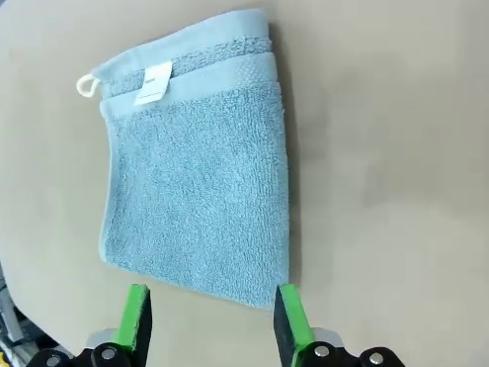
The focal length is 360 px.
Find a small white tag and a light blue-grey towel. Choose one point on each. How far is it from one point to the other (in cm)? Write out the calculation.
Small white tag: at (157, 74), depth: about 26.8 cm
Light blue-grey towel: at (197, 219), depth: about 27.0 cm
Offset in the image plane: about 11.7 cm
Depth offset = 27.0 - 26.8 = 0.2 cm
Total distance = sqrt(offset in the image plane^2 + depth offset^2) = sqrt(11.7^2 + 0.2^2) = 11.7 cm
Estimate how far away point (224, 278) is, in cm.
26.2
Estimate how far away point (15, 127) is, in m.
0.476
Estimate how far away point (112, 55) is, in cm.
30.2
